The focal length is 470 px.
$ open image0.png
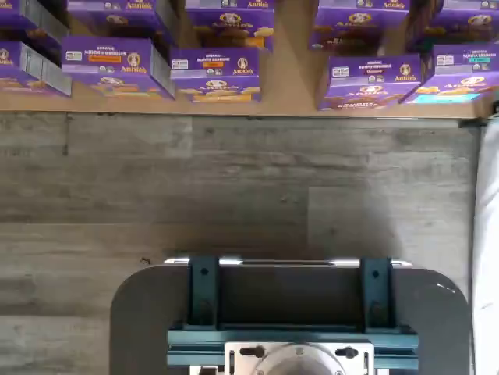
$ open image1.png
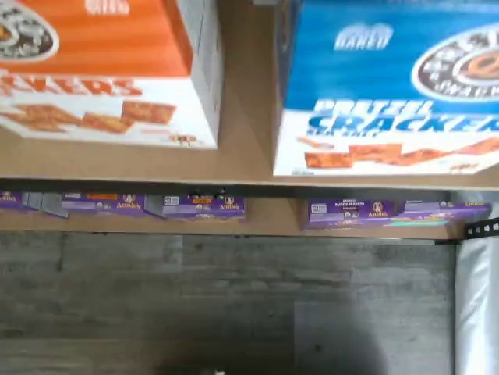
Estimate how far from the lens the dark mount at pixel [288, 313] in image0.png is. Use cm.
67.3 cm
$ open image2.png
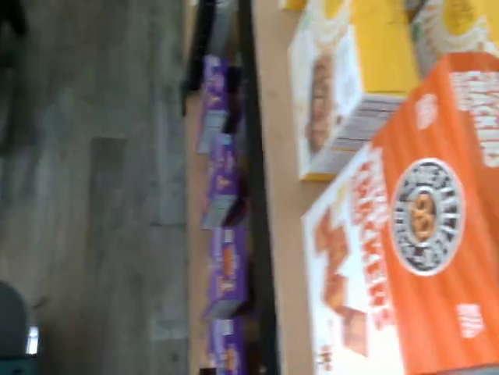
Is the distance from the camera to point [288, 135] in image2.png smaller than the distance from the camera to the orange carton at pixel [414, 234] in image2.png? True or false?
false
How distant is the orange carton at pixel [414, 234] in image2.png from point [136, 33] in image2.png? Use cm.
134.2 cm
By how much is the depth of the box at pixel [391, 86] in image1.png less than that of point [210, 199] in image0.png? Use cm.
82.2 cm
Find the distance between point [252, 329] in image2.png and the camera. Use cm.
100.4 cm
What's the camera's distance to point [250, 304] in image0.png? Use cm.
67.4 cm
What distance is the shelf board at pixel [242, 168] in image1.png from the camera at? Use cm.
33.2 cm
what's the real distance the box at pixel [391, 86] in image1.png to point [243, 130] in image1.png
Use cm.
16.5 cm
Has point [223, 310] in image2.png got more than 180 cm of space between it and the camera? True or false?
false
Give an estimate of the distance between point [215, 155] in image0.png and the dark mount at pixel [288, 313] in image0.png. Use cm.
43.9 cm
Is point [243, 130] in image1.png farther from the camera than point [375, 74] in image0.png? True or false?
false
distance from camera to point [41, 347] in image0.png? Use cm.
101.9 cm
